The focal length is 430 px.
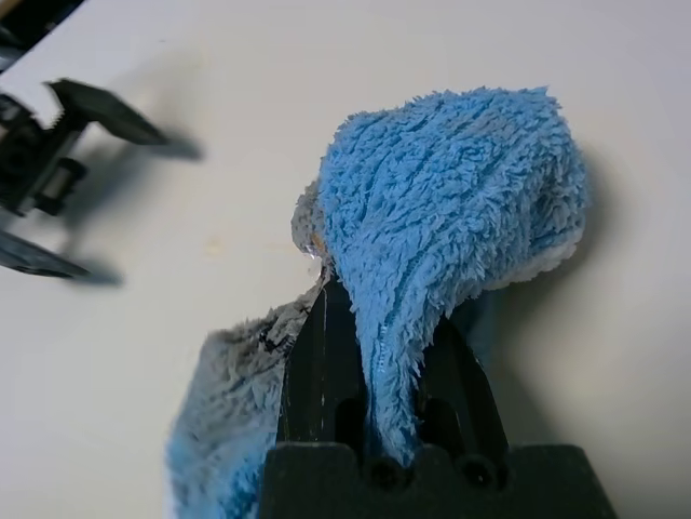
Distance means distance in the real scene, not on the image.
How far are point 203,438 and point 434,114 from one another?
10.0cm

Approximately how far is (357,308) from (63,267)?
18.3 cm

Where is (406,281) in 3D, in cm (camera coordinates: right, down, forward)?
(1.4, 0.5, 8.9)

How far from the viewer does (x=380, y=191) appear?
0.10m

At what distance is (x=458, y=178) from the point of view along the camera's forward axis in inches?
3.79

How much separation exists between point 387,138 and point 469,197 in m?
0.03

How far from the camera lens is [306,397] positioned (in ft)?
0.26

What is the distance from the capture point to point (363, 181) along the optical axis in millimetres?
102

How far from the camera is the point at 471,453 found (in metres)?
0.07

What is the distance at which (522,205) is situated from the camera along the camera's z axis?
9.7 centimetres

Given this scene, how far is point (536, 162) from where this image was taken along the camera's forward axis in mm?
98

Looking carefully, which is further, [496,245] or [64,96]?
[64,96]

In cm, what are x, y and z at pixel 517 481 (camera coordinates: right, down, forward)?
(2.6, 3.2, 6.0)

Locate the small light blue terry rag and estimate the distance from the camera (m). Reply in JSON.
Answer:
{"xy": [454, 216], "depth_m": 0.093}

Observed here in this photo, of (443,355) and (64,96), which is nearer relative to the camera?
(443,355)

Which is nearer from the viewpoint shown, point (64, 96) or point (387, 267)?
point (387, 267)

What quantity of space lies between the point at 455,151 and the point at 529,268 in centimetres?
3.7

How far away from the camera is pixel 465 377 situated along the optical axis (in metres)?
0.08
